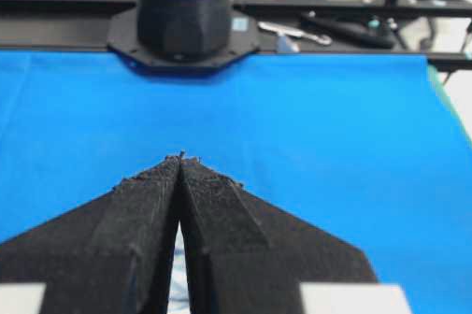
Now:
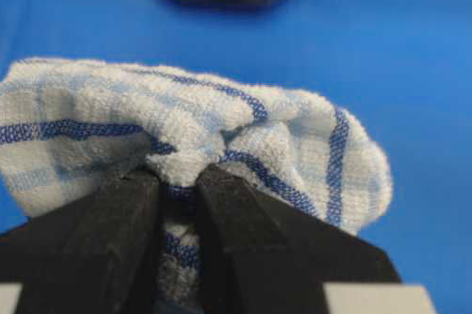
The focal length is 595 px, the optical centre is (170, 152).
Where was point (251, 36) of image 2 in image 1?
[204, 94]
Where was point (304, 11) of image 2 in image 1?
[244, 77]
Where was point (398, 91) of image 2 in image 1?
[319, 122]
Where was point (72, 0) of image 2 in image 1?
[64, 76]
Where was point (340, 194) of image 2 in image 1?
moved
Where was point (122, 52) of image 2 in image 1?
[104, 107]
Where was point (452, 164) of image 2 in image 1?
[362, 165]
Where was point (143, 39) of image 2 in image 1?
[120, 99]
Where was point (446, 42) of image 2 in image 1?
[354, 91]
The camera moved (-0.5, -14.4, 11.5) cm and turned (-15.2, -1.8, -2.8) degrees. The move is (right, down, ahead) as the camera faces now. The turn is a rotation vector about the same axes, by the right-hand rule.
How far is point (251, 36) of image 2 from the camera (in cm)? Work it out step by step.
In image 1: (204, 94)
Lens distortion: small
With the camera's turn undone = (204, 94) rotated by (15.2, 1.8, 2.8) degrees = (233, -72)
Parallax in y = -72 - 36 = -108 px
Pixels from centre = -72 - 152 = -224 px
Depth = (focal length * move down - pixels from centre * move ahead) / parallax = (595 * (-14.4) - (-224) * 11.5) / (-108) = (-8568 - (-2576)) / (-108) = -5992 / (-108) = 55.5 cm
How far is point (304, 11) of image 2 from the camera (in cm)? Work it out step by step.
In image 1: (244, 77)
Lens distortion: small
With the camera's turn undone = (244, 77) rotated by (15.2, 1.8, 2.8) degrees = (277, -89)
Parallax in y = -89 - 11 = -100 px
Pixels from centre = -89 - 152 = -241 px
Depth = (focal length * move down - pixels from centre * move ahead) / parallax = (595 * (-14.4) - (-241) * 11.5) / (-100) = (-8568 - (-2771.5)) / (-100) = -5796.5 / (-100) = 58.0 cm
